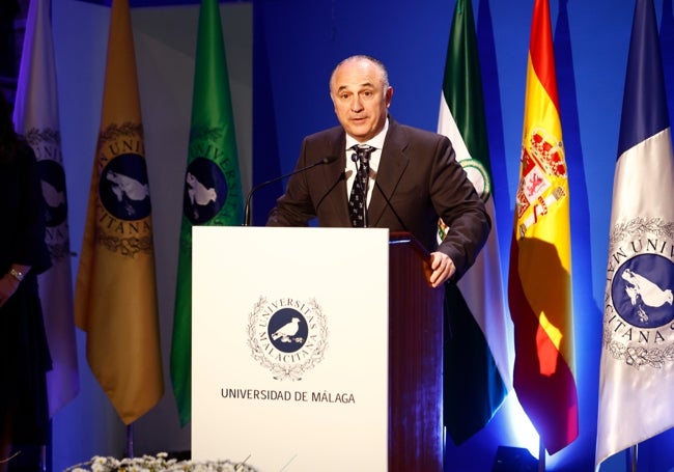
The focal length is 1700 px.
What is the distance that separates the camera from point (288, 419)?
4102mm

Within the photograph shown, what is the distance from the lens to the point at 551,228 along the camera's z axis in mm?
7324

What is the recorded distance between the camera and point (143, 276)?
26.7 feet

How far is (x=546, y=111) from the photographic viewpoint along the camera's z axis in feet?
24.2

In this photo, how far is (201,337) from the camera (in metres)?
4.23

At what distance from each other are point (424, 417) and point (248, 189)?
14.9ft

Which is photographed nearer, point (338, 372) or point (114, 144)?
point (338, 372)

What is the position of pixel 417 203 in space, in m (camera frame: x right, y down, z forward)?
(0.26, -0.10, 5.45)

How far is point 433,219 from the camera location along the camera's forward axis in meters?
5.68

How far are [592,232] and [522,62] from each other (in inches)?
34.7

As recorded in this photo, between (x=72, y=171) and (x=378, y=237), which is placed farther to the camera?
(x=72, y=171)

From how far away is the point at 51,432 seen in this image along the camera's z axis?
866 centimetres

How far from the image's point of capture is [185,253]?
8.33 meters

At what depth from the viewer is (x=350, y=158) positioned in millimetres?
5408

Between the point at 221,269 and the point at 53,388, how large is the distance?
4003 mm

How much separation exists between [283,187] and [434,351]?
4117 millimetres

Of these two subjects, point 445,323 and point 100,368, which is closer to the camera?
point 445,323

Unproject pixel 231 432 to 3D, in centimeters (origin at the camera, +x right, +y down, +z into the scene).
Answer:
(-26, 48, 420)

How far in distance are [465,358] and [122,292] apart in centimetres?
168

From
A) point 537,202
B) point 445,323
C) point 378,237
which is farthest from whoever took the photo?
point 537,202

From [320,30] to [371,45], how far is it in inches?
12.5

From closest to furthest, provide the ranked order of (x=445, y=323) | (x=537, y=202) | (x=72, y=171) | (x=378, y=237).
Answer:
(x=378, y=237), (x=445, y=323), (x=537, y=202), (x=72, y=171)

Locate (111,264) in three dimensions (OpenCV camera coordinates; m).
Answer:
(-1.07, 0.13, 8.11)
